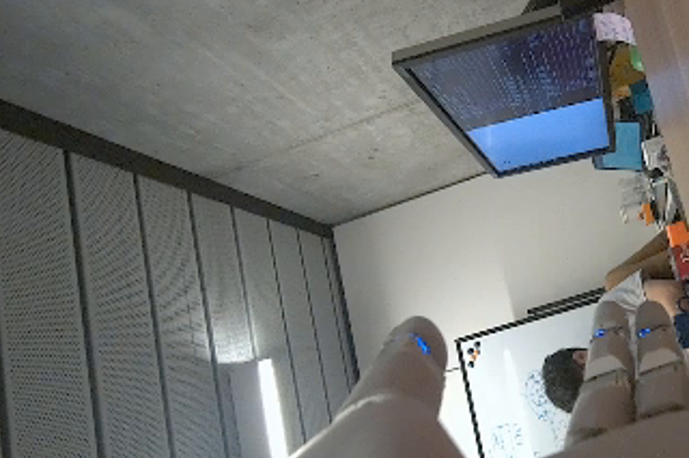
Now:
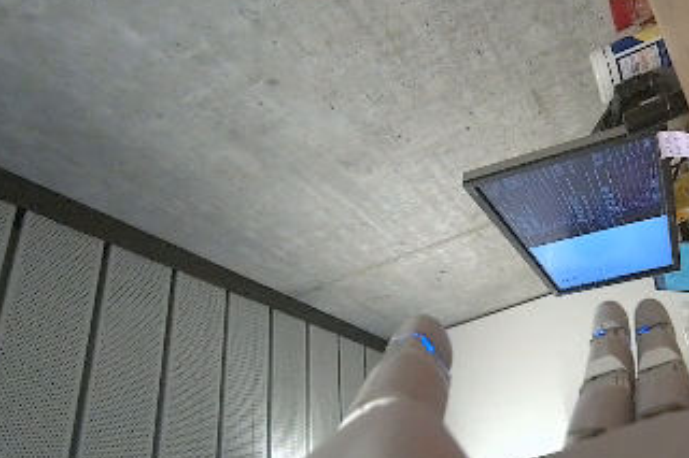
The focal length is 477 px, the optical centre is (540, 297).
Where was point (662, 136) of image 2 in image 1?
[597, 18]
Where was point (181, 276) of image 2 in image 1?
[76, 158]
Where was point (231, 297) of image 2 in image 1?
[140, 181]
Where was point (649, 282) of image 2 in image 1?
[587, 159]
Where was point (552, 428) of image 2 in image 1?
[495, 304]
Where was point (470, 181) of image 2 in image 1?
[400, 62]
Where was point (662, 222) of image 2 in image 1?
[598, 105]
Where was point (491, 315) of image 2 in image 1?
[429, 194]
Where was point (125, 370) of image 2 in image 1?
[35, 265]
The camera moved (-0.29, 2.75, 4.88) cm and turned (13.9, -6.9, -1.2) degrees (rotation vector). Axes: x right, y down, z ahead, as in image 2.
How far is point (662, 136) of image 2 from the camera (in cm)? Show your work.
Same point in image 1: (597, 18)
Lens distortion: small, but non-square pixels can throw off triangulation
Depth by eye ≈ 81.9 cm
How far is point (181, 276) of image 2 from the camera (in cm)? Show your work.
Same point in image 1: (76, 158)
Lens distortion: small, but non-square pixels can throw off triangulation
Depth by eye ≈ 161.9 cm
